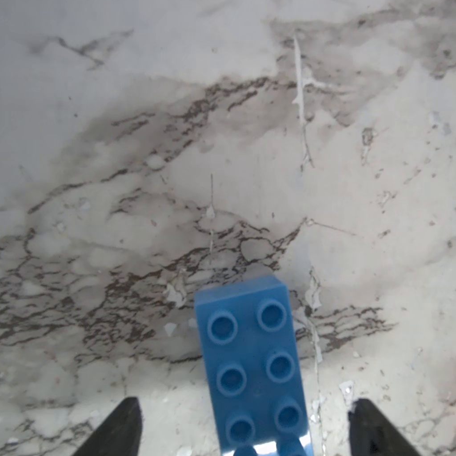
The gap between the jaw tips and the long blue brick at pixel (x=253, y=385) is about 0.8 centimeters.
